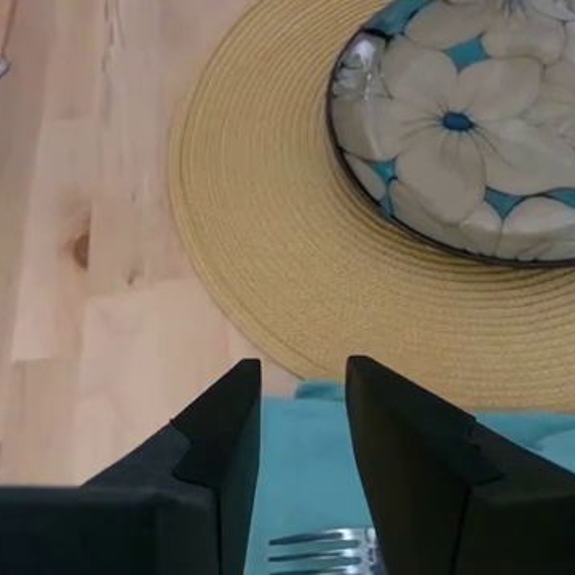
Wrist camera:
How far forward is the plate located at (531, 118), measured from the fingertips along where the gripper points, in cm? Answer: 23.2 cm
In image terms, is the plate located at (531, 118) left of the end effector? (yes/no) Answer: No
